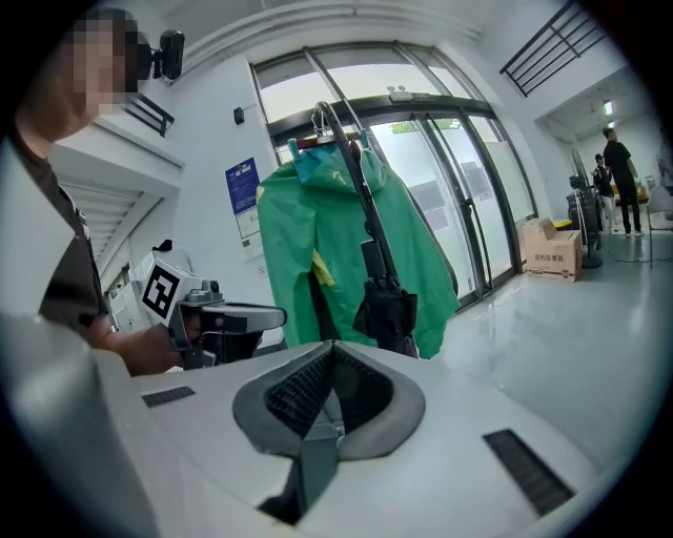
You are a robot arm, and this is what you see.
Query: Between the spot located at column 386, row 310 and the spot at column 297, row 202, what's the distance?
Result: It comes to 31.4 cm.
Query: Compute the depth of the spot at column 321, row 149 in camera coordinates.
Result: I'd estimate 39.2 cm.
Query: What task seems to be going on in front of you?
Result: A hanging garment seems to be being handled with hand-held grippers.
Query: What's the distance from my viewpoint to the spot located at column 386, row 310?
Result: About 24.3 cm from the camera.
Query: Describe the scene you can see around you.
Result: A green garment hangs from a stand in a bright indoor space with white walls and tall glass doors. On the left, a person with a device on their head holds a gripper that carries a black-and-white marker. Cardboard boxes sit by the doors, and other people are in the background on the right.
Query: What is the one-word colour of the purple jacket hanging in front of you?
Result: Green
